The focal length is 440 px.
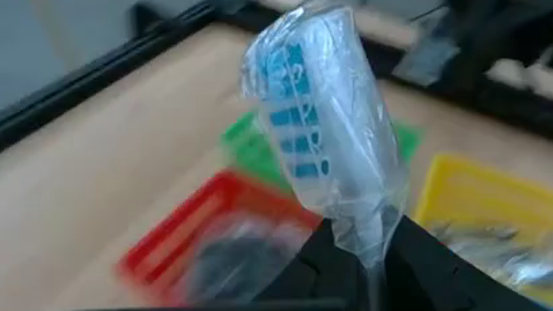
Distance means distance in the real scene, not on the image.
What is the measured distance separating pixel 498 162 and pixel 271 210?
0.27 metres

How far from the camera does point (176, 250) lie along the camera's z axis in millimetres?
327

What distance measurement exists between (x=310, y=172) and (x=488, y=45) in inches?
6.75

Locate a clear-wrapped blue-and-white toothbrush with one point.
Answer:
(317, 127)

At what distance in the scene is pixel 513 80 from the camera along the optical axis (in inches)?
21.02

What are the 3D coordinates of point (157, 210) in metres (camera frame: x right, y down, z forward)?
(-0.101, 0.047, 0.393)

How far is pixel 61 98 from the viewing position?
47.8 cm

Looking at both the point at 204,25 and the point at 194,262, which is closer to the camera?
the point at 194,262

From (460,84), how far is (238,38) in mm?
303

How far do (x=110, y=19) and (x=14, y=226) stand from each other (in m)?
2.21

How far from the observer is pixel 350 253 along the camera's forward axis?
0.08 m

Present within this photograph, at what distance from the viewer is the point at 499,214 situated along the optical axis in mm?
375

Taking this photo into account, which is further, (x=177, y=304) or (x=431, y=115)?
(x=431, y=115)

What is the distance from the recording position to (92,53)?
211.4 centimetres

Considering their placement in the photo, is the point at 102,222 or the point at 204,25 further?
the point at 204,25

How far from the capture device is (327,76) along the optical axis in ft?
0.29

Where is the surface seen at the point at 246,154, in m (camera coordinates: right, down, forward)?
(-0.023, -0.001, 0.369)

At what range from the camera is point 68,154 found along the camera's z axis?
1.434 feet
